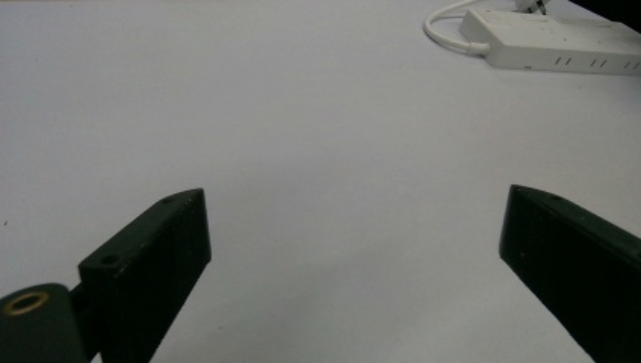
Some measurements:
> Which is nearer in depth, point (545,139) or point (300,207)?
point (300,207)
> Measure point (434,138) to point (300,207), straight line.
0.119 metres
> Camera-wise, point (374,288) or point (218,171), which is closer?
point (374,288)
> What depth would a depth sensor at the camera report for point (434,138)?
0.237 metres
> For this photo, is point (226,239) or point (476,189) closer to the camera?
point (226,239)
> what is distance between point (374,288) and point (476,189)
0.102 metres
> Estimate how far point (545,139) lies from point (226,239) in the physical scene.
0.249 metres
